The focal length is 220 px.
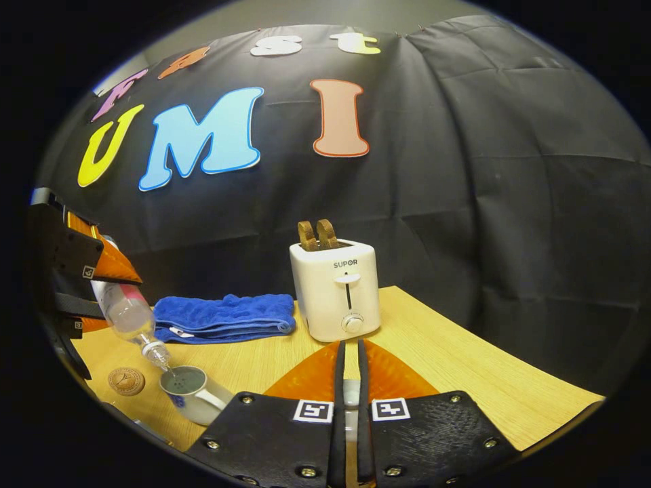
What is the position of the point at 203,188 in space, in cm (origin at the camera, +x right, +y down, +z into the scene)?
(-30.3, -15.4, 45.6)

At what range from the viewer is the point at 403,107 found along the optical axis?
0.52 m

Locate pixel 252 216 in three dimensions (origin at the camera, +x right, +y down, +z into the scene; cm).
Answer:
(-17.6, -7.5, 49.9)

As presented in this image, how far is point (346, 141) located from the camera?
527mm

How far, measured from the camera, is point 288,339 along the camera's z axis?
1.150 feet

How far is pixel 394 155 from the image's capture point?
0.55m

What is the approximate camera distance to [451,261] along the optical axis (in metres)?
0.50

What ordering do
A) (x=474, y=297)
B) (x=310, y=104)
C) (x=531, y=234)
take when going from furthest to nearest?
(x=310, y=104) > (x=474, y=297) > (x=531, y=234)

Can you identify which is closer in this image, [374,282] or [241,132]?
[374,282]

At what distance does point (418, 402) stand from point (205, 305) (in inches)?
19.65

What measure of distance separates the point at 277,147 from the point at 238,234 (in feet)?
0.86

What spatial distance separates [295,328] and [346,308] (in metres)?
0.14

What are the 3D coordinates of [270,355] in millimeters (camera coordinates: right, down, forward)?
(-91, 198, 295)

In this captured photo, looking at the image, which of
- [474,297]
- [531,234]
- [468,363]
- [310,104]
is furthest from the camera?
[310,104]

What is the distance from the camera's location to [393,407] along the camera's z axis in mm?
57

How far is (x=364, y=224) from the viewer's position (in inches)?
22.30

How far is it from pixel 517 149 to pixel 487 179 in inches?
4.81

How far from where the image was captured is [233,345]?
1.055 ft

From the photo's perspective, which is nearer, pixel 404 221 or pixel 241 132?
pixel 241 132

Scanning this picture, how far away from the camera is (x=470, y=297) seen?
1.499ft

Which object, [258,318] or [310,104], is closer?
[258,318]

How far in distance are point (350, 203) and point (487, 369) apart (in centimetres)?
50.2

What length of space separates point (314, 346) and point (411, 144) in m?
0.61
